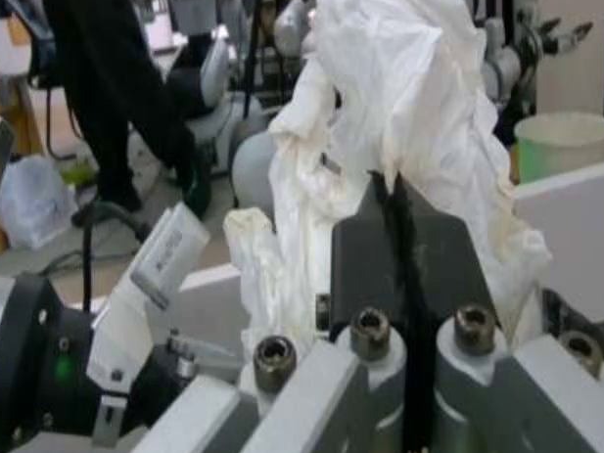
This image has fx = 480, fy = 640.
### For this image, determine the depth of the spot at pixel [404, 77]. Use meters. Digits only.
0.14

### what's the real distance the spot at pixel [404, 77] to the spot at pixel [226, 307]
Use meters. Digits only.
0.41

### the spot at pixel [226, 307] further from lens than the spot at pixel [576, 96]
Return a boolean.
false

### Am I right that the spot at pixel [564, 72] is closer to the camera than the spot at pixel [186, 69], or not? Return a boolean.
true

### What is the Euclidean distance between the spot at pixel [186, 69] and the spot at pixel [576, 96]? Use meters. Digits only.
1.75

